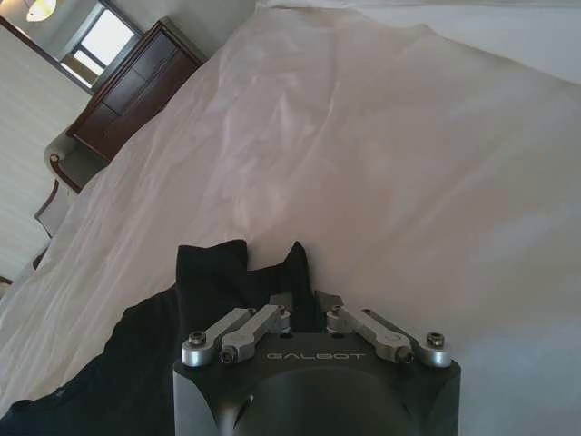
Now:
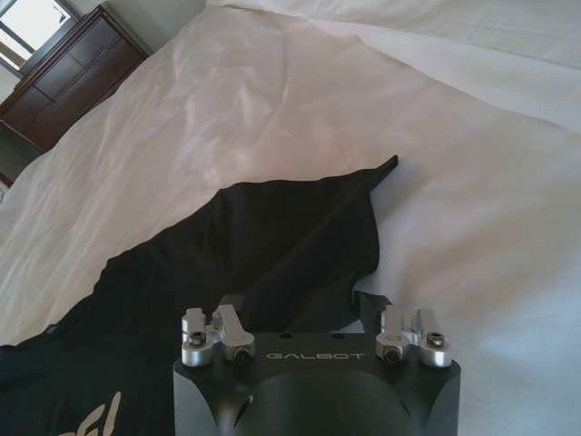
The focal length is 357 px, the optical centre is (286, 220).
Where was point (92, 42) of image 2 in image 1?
[152, 56]
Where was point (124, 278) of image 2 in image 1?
[137, 338]
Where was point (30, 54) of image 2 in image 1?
[102, 71]
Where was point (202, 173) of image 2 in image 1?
[232, 208]
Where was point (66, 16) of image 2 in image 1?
[131, 34]
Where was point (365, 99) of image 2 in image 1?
[441, 115]
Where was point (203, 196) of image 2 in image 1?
[230, 236]
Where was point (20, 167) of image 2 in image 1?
[87, 178]
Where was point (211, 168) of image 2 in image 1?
[242, 201]
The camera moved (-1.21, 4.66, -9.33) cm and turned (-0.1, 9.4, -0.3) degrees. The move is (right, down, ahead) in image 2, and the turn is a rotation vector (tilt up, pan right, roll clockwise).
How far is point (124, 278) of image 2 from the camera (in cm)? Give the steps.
Same point in image 1: (137, 338)
Lens distortion: small
Corrected for the turn = (137, 338) rotated by (0.1, -9.4, 0.3) degrees = (62, 347)
Shift in y = 347 - 278 = 69 px
Pixels from centre = 347 - 220 = 127 px
Depth = (focal length * move down - pixels from centre * move ahead) / shift = (357 * 4.66 - 127 * (-9.33)) / 69 = (1663.62 - (-1184.91)) / 69 = 2848.53 / 69 = 41.3 cm
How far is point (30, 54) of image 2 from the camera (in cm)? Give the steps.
Same point in image 1: (102, 71)
Lens distortion: small
Corrected for the turn = (102, 71) rotated by (0.1, -9.4, 0.3) degrees = (21, 53)
Shift in x = 21 - 30 = -9 px, too small to triangulate
Depth by eye: about 276.4 cm
